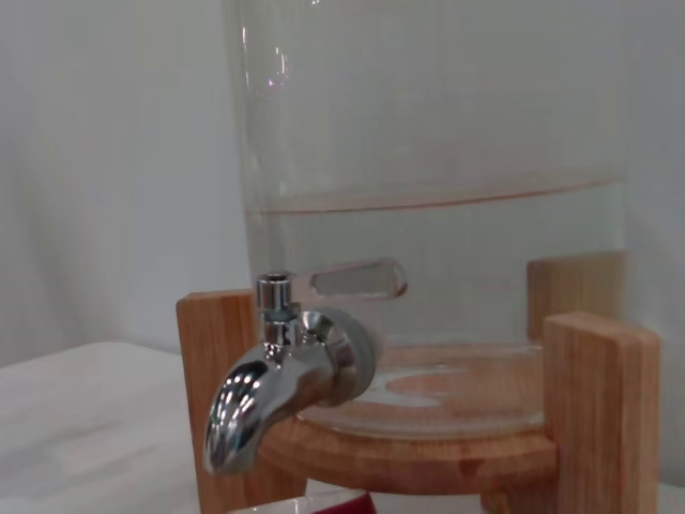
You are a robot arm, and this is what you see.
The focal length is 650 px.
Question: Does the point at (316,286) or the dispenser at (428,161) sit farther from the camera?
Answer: Farther: the dispenser at (428,161)

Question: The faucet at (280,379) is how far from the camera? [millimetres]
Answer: The depth is 193 millimetres.

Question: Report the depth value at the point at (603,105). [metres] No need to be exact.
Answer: Close to 0.35 metres.

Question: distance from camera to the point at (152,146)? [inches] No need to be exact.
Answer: 25 inches from the camera.

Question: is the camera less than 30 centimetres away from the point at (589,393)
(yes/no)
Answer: yes

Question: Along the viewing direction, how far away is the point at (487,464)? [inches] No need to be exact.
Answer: I'd estimate 8 inches.

